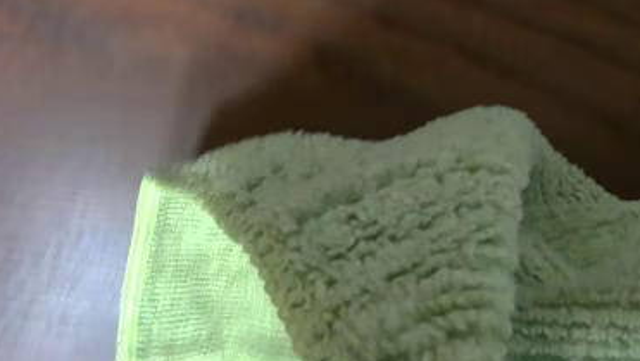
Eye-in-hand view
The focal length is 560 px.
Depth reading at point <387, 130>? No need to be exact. 170 millimeters
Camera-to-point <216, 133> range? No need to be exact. 169 millimeters
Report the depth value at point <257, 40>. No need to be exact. 164 millimeters
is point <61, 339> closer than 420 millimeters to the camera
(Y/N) Y
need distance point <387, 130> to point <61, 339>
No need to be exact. 118 millimeters
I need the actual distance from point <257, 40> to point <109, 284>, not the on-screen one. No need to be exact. 86 millimeters
